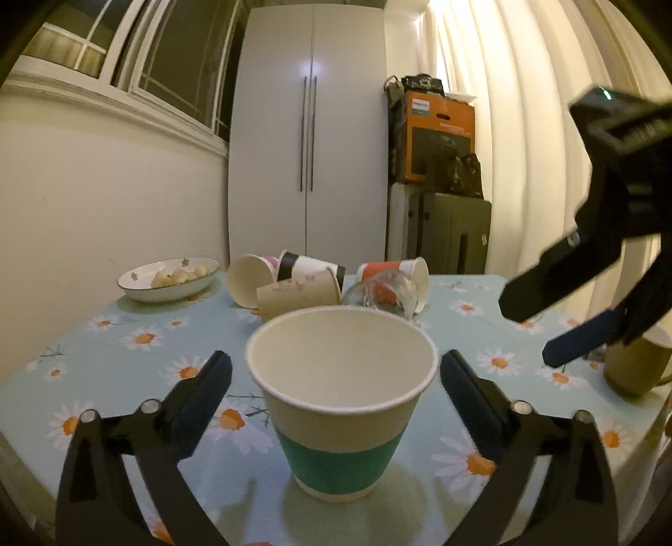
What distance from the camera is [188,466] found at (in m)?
0.11

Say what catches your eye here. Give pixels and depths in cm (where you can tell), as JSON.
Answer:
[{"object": "tan mug", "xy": [638, 366]}, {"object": "clear glass mug", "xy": [386, 294]}, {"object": "teal band", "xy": [343, 468]}, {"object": "daisy tablecloth", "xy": [126, 357], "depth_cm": 20.0}]

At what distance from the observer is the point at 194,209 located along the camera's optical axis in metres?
1.10

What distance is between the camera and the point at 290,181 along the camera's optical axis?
1.47 metres

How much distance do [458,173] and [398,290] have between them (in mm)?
1036

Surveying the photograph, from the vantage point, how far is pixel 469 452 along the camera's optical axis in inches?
4.98

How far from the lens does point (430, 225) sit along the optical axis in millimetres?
1135

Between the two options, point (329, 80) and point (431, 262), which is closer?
point (431, 262)

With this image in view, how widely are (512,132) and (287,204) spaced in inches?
51.77

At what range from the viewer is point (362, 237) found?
1.60 m

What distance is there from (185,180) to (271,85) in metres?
0.90

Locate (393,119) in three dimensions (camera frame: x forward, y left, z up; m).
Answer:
(1.356, -0.342, 1.003)

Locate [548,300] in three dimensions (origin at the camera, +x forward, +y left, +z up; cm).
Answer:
(6.9, -7.4, -0.7)

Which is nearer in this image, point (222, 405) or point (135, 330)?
point (222, 405)

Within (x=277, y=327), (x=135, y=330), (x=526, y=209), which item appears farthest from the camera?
(x=526, y=209)

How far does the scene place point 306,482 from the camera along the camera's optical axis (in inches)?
3.82

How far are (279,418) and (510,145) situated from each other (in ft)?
4.40

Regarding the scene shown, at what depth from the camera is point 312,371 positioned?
11.9 cm
